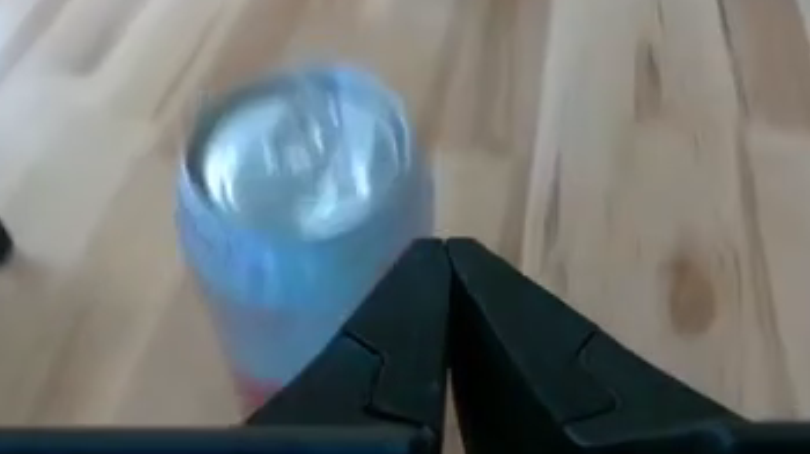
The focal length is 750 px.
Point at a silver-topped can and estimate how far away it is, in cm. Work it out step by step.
Position in the image: (306, 174)
Endpoints: (192, 270), (429, 171)
Size in the image = sqrt((429 - 192)**2 + (270 - 171)**2) = 257 px
True size ~ 6.1 cm
Distance from the camera = focal length * true size / size in the image = 750 * 6.1 / 257 = 17.8 cm
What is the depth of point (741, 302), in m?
0.283
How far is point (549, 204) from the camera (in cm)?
31.8
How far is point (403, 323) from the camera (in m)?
0.077
